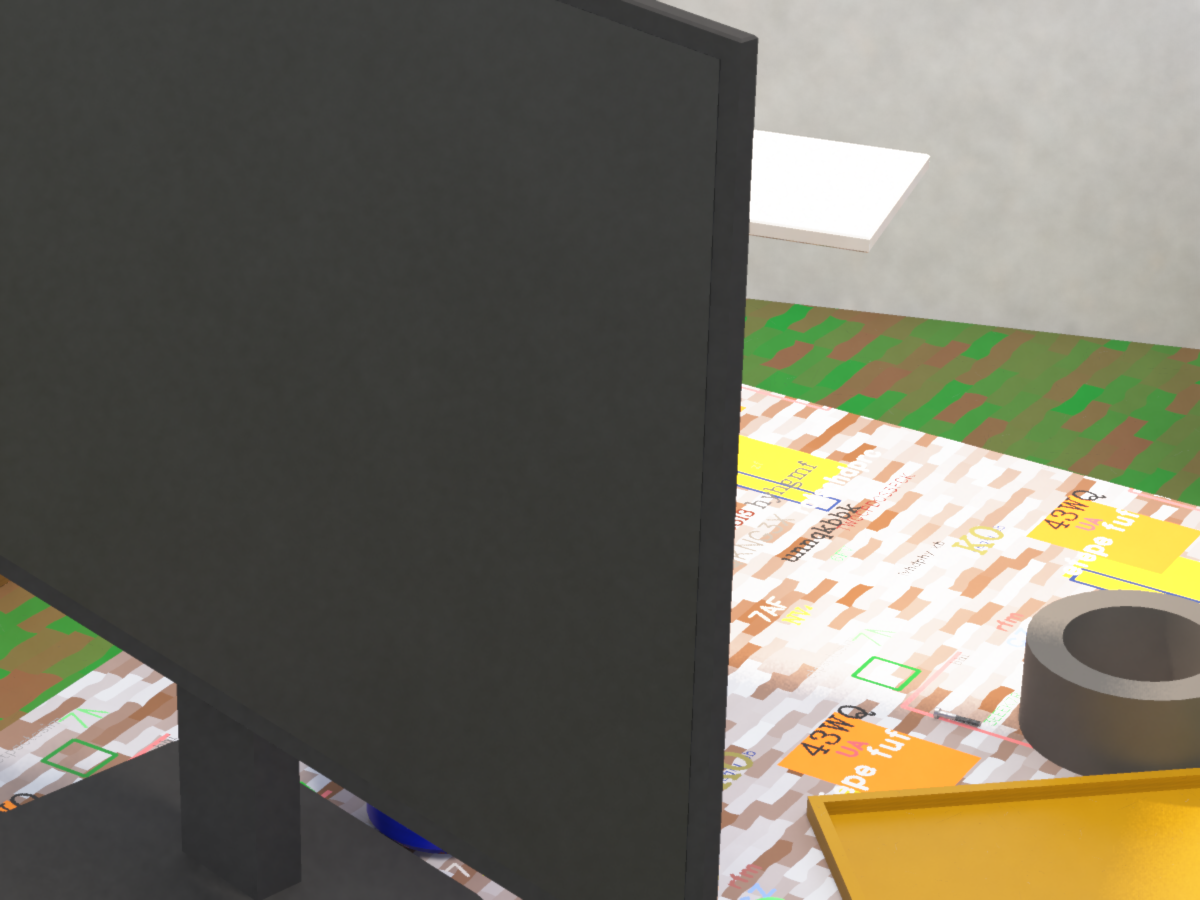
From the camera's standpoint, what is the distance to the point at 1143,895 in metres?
1.52

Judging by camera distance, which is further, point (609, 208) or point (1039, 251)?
point (1039, 251)

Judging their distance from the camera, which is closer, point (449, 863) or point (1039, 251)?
point (449, 863)

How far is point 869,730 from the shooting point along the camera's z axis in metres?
1.65

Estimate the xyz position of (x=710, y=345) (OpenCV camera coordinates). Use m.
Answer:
(0.038, -0.036, 1.143)

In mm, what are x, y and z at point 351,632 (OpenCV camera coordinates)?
(-100, 74, 1352)

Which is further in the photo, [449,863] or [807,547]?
[807,547]

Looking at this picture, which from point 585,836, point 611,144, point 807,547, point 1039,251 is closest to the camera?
point 611,144

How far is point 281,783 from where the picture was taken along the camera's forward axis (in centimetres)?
147.1

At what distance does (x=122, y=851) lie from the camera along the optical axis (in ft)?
4.99

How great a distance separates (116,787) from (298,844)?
12.2 cm

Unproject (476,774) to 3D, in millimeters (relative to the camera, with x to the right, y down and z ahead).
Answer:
(-49, 128, 1317)

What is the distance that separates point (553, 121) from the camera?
3.836 ft

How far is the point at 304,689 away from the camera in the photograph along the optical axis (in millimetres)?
1390

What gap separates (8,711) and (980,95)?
1479 mm

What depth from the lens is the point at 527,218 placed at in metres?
1.20

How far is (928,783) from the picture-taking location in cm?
160.9

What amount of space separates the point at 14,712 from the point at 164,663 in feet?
6.15

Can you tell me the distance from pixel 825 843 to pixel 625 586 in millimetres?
368

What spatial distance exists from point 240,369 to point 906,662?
1.607 ft

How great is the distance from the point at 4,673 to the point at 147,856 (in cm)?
188.8

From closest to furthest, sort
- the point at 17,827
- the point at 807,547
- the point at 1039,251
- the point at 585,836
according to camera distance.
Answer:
the point at 585,836 < the point at 17,827 < the point at 807,547 < the point at 1039,251

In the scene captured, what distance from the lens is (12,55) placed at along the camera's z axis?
4.640 feet
